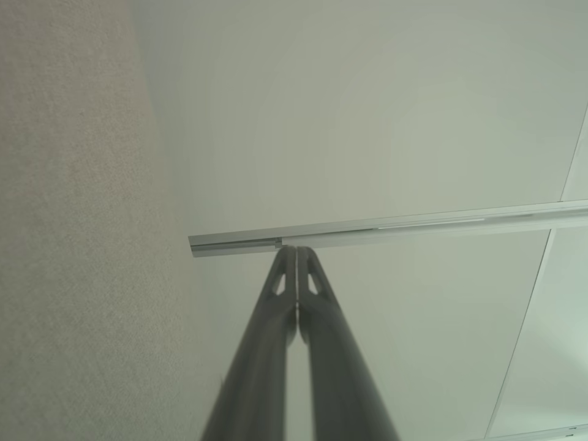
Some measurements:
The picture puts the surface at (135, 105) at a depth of 30.4 centimetres.
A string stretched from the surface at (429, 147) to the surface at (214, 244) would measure 56.8 centimetres.
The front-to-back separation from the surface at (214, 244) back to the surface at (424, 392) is 20.3 centimetres.
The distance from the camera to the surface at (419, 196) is 71.2 centimetres.
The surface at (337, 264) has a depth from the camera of 79.6 centimetres.
